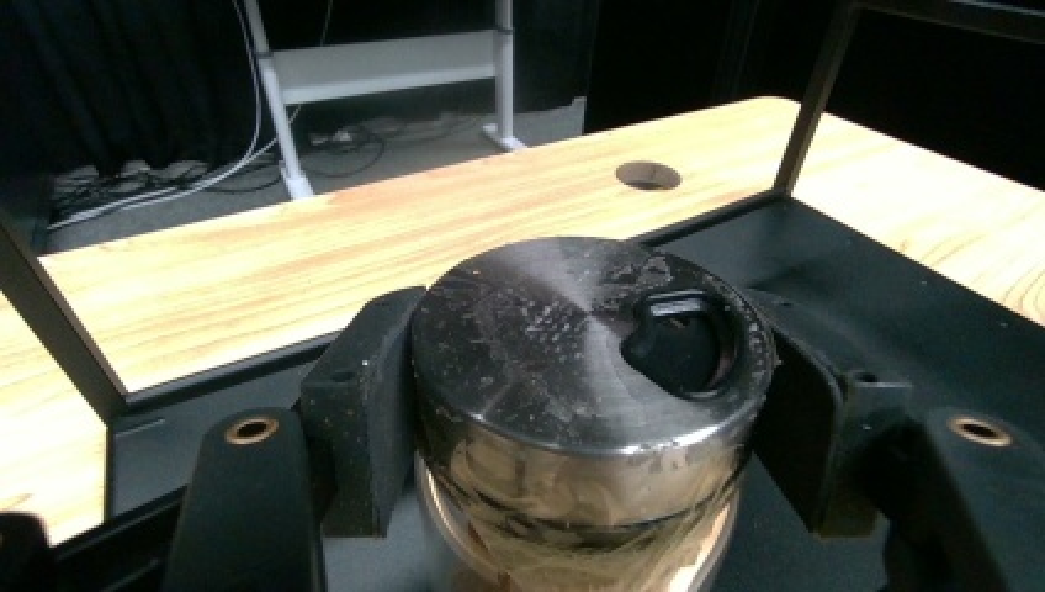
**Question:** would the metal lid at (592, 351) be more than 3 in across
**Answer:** No

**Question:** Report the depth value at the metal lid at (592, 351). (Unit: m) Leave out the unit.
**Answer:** 0.069

